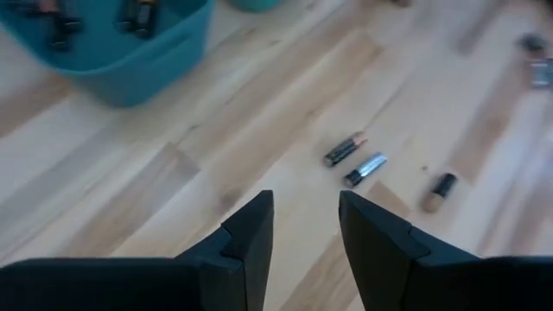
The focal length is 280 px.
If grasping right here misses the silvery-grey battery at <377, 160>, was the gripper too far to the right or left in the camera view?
left
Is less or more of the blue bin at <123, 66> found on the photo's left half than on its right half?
more
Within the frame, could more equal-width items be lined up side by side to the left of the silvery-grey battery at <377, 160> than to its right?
yes
